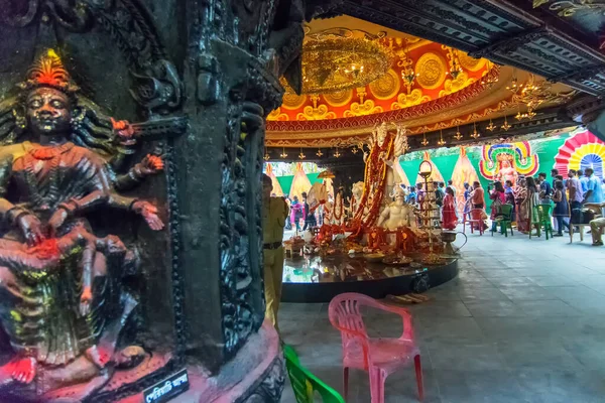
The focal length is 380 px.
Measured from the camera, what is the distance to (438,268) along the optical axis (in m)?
5.58

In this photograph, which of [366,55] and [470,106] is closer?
[366,55]

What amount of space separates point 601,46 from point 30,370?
584cm

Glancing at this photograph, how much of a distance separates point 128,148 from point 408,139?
32.4 ft

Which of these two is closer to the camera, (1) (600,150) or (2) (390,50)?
(2) (390,50)

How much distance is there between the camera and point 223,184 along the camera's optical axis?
4.22 feet

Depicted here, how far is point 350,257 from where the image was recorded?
6.88 meters

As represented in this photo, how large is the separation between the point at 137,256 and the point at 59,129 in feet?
1.52

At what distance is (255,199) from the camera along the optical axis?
1547 mm

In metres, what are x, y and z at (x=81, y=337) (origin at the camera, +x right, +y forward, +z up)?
(-0.66, 1.13, -0.41)

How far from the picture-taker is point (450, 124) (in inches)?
360

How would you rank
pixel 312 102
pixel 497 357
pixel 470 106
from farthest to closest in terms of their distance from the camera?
pixel 312 102, pixel 470 106, pixel 497 357

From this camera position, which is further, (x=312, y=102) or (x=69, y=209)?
(x=312, y=102)

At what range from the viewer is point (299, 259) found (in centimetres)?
694

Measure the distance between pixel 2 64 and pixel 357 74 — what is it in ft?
19.8

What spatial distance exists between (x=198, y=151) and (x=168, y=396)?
0.77m

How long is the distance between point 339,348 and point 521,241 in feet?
28.3

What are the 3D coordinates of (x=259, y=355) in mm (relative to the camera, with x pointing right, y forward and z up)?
(-161, 1425, -579)

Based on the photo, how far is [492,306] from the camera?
14.5ft

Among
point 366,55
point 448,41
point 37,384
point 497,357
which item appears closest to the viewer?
point 37,384

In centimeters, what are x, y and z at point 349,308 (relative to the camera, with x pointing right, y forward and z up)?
(31, 253, -72)

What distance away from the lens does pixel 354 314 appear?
2.51 meters

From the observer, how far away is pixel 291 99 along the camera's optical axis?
895 centimetres
